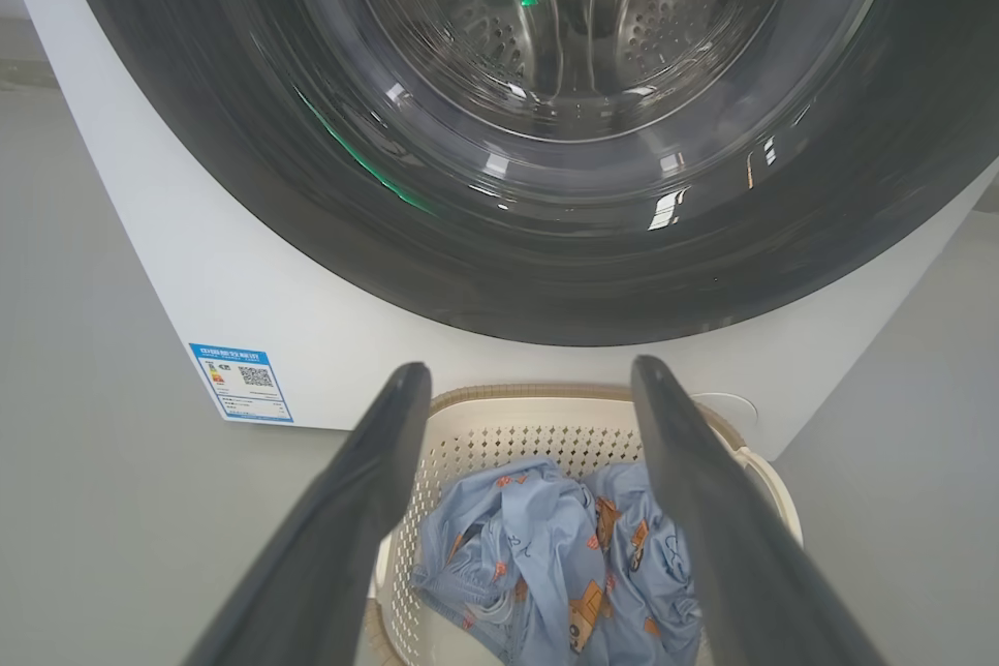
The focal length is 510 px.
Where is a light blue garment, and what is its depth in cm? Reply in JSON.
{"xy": [510, 522], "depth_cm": 36.1}
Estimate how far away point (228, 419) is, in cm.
49.8
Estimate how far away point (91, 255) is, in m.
0.668
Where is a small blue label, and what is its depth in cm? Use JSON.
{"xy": [236, 367], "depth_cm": 44.1}
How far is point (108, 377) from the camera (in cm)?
53.8
